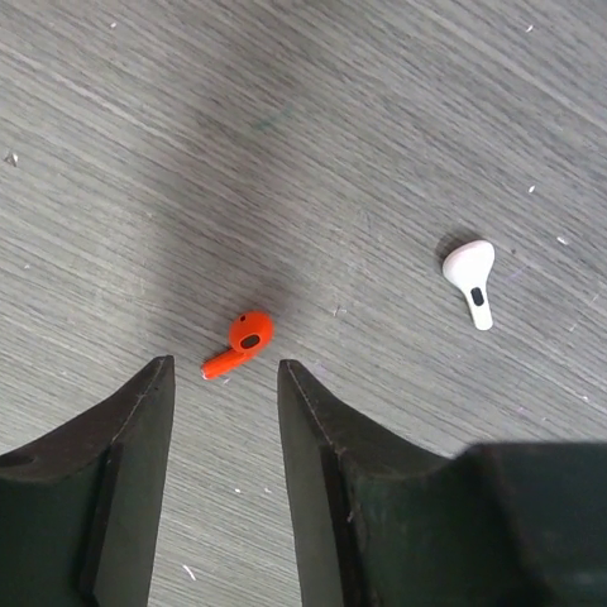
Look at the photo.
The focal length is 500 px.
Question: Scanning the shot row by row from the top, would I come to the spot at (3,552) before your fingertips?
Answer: No.

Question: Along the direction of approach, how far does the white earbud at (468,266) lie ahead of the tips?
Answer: Ignoring sideways offset, the white earbud at (468,266) is ahead of the fingertips along the gripper's axis by 0.028 m.

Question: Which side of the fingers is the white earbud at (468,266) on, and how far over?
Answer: The lateral shift required before the jaws line up with the white earbud at (468,266) is 0.076 m right.

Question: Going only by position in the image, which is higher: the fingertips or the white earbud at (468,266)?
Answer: In the image, the white earbud at (468,266) appears higher than the fingertips.

